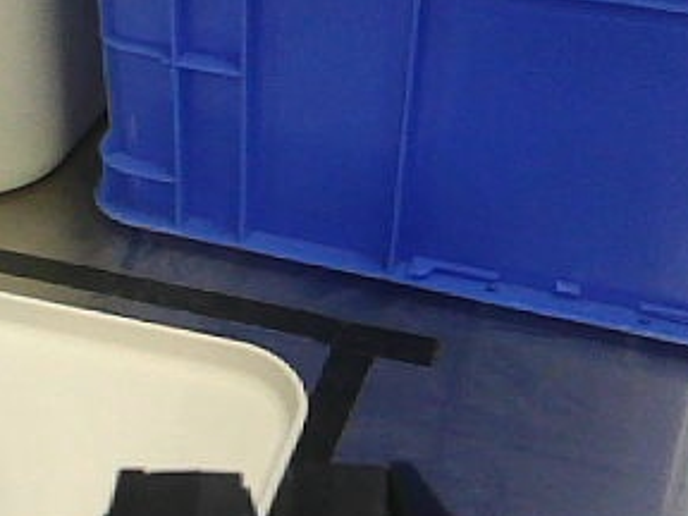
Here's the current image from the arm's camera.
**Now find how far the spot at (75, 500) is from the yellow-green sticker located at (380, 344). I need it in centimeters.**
I don't see any yellow-green sticker in this image.

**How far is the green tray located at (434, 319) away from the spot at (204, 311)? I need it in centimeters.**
I can't answer that: there isn't a green tray in the photo.

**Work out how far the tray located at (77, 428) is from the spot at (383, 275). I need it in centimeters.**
14.0 cm

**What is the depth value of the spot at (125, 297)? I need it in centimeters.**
47.1 cm

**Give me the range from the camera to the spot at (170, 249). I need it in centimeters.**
49.8 cm

